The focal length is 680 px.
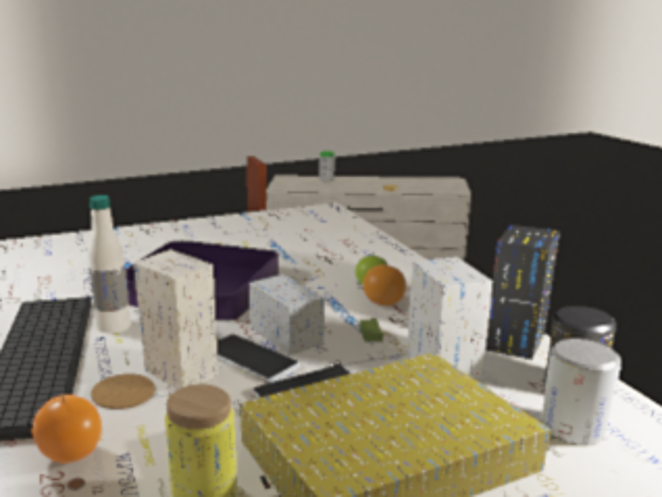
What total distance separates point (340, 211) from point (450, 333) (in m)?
0.869

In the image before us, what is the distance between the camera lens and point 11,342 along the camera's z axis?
1.037m

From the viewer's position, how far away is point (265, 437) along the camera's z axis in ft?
2.519

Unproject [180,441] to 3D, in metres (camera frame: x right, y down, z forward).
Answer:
(-0.154, 0.200, 0.679)

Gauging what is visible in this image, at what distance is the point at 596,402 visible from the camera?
853 millimetres

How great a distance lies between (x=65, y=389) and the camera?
91.5 centimetres

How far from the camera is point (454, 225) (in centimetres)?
271.6

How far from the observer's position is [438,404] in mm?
841

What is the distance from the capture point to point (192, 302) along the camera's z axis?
92.2 cm

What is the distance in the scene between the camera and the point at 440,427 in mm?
796

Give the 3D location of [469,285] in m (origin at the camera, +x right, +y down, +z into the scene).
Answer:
(0.183, 0.052, 0.958)

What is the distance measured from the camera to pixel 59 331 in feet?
3.532

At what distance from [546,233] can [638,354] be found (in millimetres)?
1823

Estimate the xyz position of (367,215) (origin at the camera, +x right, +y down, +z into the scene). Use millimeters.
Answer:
(136, -128, 2726)
